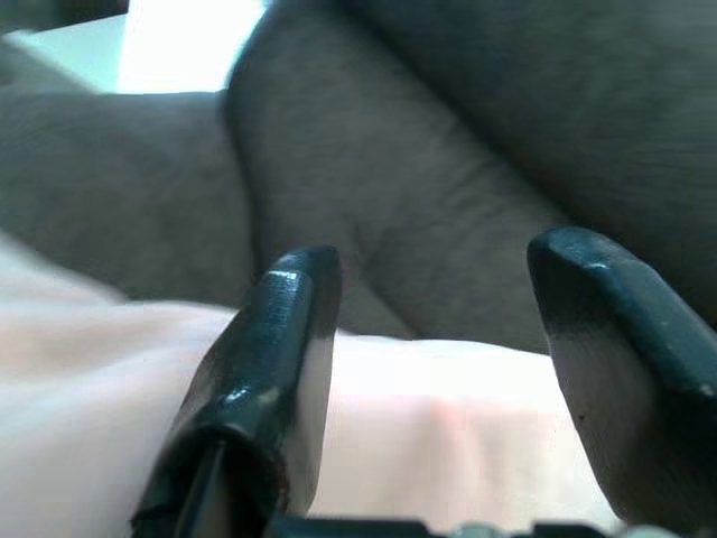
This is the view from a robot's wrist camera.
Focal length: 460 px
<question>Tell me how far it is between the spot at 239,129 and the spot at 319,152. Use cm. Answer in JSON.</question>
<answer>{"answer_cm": 10.9}</answer>
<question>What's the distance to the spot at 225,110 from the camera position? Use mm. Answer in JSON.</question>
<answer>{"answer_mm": 533}</answer>
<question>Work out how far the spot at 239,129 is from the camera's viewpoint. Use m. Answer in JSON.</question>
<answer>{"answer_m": 0.513}</answer>
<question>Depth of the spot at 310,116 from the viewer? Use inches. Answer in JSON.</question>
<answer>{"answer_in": 18.5}</answer>
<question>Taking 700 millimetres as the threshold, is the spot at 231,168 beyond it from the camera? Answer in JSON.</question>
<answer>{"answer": false}</answer>
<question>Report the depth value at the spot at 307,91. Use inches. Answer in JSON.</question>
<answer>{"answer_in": 18.6}</answer>
